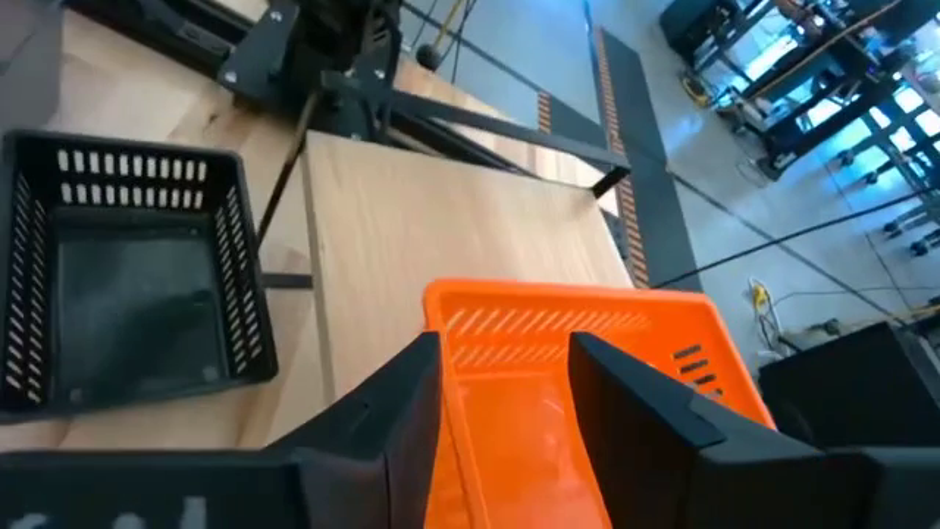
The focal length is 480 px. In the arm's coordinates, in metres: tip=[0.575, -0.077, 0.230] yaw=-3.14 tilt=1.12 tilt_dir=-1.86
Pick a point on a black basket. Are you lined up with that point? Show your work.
Black basket: pixel (135, 322)
Spot straight below the gripper: (276, 524)
Offset right in the picture ≈ -0.107 m
Offset up in the picture ≈ 0.095 m
Picture right, in the arm's axes = (cos(yaw), sin(yaw)) = (cos(-3.14), sin(-3.14)) = (-1.000, -0.002)
Picture up, in the arm's axes = (-sin(yaw), cos(yaw)) = (0.002, -1.000)
Move = offset right · picture right + offset up · picture up = -0.107 · (-1.000, -0.002) + 0.095 · (0.002, -1.000) = (0.107, -0.095) m
New position = tip + move = (0.575, -0.077) + (0.107, -0.095) = (0.682, -0.172) m
Length of the move = √(0.107² + (-0.095)²) = 0.143 m
Lined up (within 0.02 m)? 0.143 ≥ 0.02, so no
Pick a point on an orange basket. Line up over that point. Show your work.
Orange basket: pixel (494, 318)
Spot straight below the gripper: (276, 524)
Offset right in the picture ≈ 0.022 m
Offset up in the picture ≈ 0.039 m
Picture right, in the arm's axes = (cos(yaw), sin(yaw)) = (cos(-3.14), sin(-3.14)) = (-1.000, -0.002)
Picture up, in the arm's axes = (-sin(yaw), cos(yaw)) = (0.002, -1.000)
Move = offset right · picture right + offset up · picture up = 0.022 · (-1.000, -0.002) + 0.039 · (0.002, -1.000) = (-0.022, -0.039) m
New position = tip + move = (0.575, -0.077) + (-0.022, -0.039) = (0.553, -0.116) m
Length of the move = √((-0.022)² + (-0.039)²) = 0.045 m
Already lined up (within 0.02 m)? 0.045 ≥ 0.02, so no
